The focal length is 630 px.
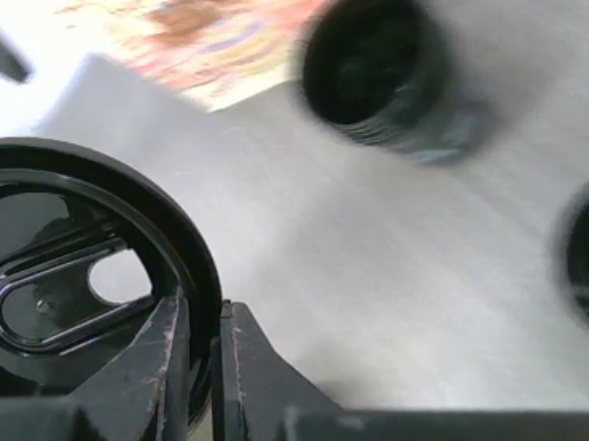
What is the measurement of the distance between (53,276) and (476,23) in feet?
1.297

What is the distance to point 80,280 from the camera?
0.147 metres

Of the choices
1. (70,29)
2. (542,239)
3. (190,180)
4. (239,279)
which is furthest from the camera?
(190,180)

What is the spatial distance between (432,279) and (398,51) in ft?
0.498

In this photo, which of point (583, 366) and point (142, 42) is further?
point (142, 42)

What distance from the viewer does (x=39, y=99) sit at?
84.7 centimetres

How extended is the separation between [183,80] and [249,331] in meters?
0.459

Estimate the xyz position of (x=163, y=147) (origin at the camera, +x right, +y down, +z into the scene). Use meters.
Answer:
(-0.136, -0.076, 0.637)

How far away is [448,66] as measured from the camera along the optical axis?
0.346m

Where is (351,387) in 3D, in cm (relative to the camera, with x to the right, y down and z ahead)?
(3.9, 12.0, 45.0)

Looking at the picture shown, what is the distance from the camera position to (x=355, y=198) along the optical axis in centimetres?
48.4

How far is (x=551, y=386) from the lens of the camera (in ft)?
1.235

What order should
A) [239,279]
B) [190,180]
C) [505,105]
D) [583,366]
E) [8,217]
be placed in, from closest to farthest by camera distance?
[8,217]
[583,366]
[505,105]
[239,279]
[190,180]

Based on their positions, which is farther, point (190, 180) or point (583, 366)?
point (190, 180)

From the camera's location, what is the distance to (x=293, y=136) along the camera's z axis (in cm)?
53.5

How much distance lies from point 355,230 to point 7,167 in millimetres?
371

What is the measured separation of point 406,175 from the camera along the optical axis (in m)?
0.464

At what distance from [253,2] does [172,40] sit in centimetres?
7.7

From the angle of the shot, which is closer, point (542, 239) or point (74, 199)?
point (74, 199)

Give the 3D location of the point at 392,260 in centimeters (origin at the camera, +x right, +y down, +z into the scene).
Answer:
(6.8, 2.9, 45.4)

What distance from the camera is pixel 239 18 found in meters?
0.467

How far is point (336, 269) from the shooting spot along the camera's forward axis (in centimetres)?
48.0

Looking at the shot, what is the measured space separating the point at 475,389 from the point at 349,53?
0.225m
